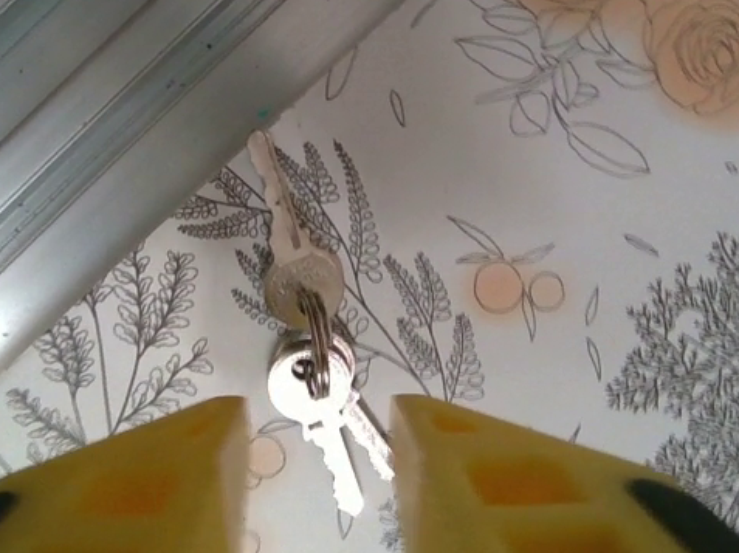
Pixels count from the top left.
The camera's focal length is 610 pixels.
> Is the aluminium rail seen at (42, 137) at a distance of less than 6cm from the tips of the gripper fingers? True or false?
false
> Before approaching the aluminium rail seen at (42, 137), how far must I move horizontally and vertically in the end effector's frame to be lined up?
5.7cm to the left / 3.0cm up
